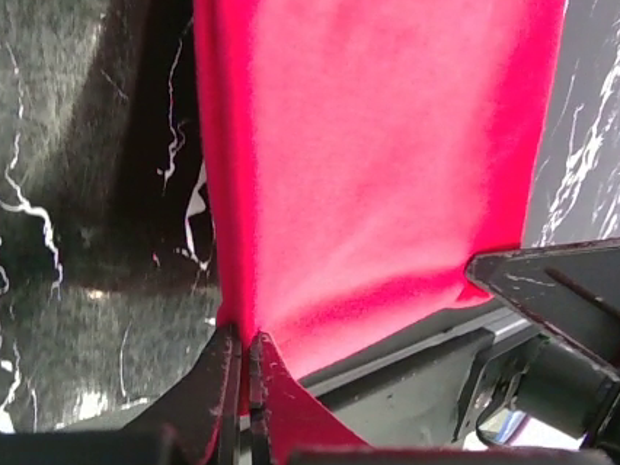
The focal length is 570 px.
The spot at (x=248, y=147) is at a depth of 6.3 inches.
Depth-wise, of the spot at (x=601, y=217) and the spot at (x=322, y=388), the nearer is the spot at (x=322, y=388).
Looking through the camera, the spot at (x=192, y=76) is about 6.1 inches away.
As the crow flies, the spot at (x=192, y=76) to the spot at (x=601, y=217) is 19.2 inches.
